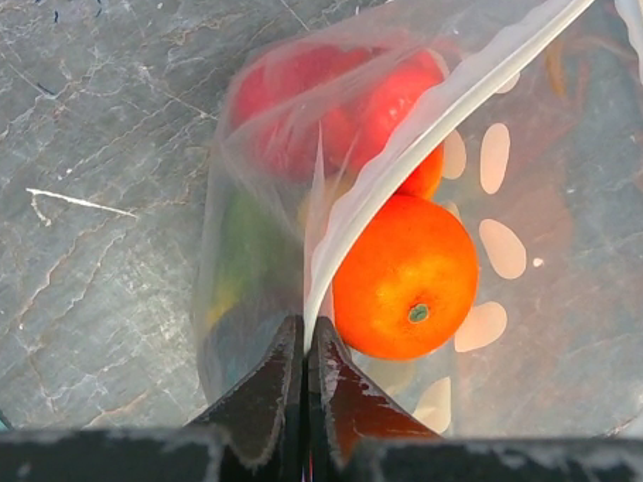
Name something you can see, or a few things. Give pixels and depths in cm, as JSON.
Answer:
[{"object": "bag", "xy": [561, 270], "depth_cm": 39.6}]

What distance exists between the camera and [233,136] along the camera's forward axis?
33.3cm

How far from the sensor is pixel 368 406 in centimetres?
8.6

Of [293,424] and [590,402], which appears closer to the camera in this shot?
[293,424]

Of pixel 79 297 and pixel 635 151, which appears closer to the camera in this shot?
pixel 79 297

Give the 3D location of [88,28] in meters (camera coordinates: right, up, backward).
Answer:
(-0.139, 0.126, -0.328)

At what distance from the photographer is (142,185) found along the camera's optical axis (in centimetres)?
34.4

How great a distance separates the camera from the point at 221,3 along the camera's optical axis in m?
0.338

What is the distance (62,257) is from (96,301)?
0.034 metres

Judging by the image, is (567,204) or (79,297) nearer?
(79,297)

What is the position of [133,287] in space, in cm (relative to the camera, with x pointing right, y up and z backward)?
(-12.0, -3.0, -35.1)

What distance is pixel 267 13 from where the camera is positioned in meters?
0.343

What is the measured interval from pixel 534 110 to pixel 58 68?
0.307m

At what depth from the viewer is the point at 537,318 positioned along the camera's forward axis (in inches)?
15.68

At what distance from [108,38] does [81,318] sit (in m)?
0.174

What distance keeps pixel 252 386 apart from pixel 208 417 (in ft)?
0.044

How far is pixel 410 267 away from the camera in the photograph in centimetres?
23.8

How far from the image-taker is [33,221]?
33.6 cm
